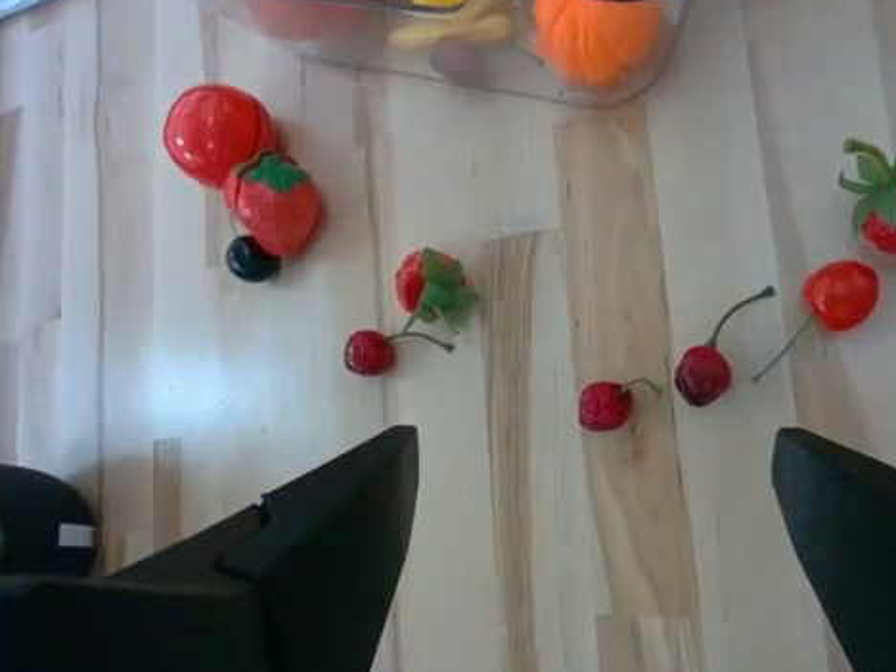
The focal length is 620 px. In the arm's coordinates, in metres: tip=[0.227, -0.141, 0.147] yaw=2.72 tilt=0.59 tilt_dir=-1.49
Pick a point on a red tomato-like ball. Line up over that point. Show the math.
Red tomato-like ball: at (215, 133)
Where the gripper would land: (683, 447)
Error right in the picture: about -0.223 m
Error up in the picture: about 0.158 m
Picture right, in the arm's axes = (cos(yaw), sin(yaw)) = (cos(2.72), sin(2.72)) = (-0.912, 0.409)
Picture up, in the arm's axes = (-sin(yaw), cos(yaw)) = (-0.409, -0.912)
Move = error right * picture right + error up * picture up = -0.223 * (-0.912, 0.409) + 0.158 * (-0.409, -0.912) = (0.139, -0.235) m
Target = tip + move = (0.227, -0.141) + (0.139, -0.235) = (0.366, -0.376) m
Distance to move = sqrt(0.139^2 + (-0.235)^2) = 0.273 m
Lined up before the move (within 0.02 m)? 0.273 >= 0.02, so no
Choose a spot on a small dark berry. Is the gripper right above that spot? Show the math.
Small dark berry: at (253, 259)
Where the gripper would land: (683, 447)
Error right in the picture: about -0.213 m
Error up in the picture: about 0.097 m
Picture right, in the arm's axes = (cos(yaw), sin(yaw)) = (cos(2.72), sin(2.72)) = (-0.912, 0.409)
Picture up, in the arm's axes = (-sin(yaw), cos(yaw)) = (-0.409, -0.912)
Move = error right * picture right + error up * picture up = -0.213 * (-0.912, 0.409) + 0.097 * (-0.409, -0.912) = (0.155, -0.176) m
Target = tip + move = (0.227, -0.141) + (0.155, -0.176) = (0.382, -0.317) m
Distance to move = sqrt(0.155^2 + (-0.176)^2) = 0.235 m
Lined up (within 0.02 m)? 0.235 >= 0.02, so no
